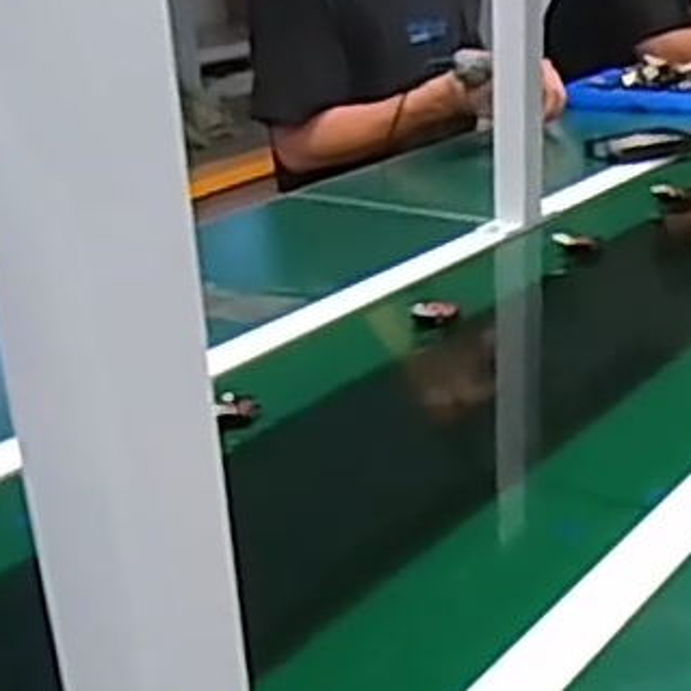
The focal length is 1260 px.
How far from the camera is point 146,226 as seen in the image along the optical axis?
13.46 inches

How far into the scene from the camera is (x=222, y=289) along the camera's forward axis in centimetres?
117.0

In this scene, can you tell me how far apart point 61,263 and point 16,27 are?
0.06 meters

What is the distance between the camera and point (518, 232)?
52.70 inches

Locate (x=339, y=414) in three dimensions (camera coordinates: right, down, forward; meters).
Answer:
(-0.009, 0.103, 1.878)

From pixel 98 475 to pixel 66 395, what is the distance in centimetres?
2.3

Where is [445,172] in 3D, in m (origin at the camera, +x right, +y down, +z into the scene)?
(0.131, -0.223, 1.663)

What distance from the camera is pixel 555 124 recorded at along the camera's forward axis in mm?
1829

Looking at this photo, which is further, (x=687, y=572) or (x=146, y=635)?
(x=687, y=572)

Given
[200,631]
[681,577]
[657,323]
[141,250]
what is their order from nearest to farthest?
[141,250] → [200,631] → [681,577] → [657,323]

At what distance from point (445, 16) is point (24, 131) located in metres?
1.54

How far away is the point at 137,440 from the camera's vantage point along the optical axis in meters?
0.35

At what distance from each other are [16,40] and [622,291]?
2.05 m

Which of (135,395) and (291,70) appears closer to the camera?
(135,395)

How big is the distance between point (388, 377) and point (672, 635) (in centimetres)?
129.1

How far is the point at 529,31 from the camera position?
1.28 metres

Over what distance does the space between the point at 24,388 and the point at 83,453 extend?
2.5 centimetres

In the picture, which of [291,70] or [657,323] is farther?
[657,323]

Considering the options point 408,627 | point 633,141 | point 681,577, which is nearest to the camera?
point 681,577

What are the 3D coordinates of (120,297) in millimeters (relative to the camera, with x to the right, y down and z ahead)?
(-58, -12, 341)

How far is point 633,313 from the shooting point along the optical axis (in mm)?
2300

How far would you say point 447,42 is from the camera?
5.906ft

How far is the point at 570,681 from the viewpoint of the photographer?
0.60 metres
